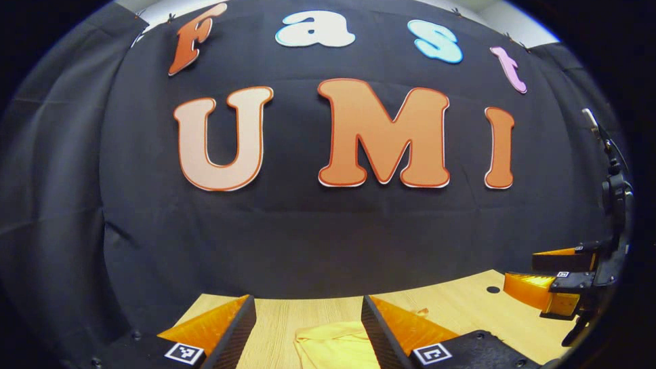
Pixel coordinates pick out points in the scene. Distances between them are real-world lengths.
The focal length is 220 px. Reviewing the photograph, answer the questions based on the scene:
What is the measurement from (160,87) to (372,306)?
0.820 metres

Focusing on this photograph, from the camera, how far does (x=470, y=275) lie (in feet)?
2.071

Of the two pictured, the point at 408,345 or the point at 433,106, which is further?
the point at 433,106

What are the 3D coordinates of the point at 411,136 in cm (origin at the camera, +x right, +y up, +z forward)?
(22.7, 15.2, 55.2)

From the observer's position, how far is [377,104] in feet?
1.766

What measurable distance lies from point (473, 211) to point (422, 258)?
24.2 centimetres

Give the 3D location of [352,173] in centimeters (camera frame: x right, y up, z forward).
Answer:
(6.4, 3.3, 55.4)

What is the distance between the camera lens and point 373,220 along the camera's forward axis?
0.576m

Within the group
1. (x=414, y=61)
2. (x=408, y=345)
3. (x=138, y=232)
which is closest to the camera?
(x=408, y=345)

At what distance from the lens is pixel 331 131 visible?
542 mm

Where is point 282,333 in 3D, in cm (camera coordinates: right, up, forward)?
(-10.3, -41.4, 40.7)

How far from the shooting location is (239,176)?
0.540 m

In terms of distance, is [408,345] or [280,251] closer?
[408,345]

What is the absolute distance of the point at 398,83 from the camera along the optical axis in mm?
541

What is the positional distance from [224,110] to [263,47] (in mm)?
260

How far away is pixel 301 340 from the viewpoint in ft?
1.247

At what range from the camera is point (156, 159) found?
19.48 inches

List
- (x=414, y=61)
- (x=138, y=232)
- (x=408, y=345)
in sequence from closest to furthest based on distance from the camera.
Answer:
(x=408, y=345) → (x=138, y=232) → (x=414, y=61)

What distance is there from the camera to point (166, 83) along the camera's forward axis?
0.488m

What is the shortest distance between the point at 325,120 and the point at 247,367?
2.255 ft

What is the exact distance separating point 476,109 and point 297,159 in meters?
0.610

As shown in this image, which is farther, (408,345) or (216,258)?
(216,258)

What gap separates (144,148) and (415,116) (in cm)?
80.0
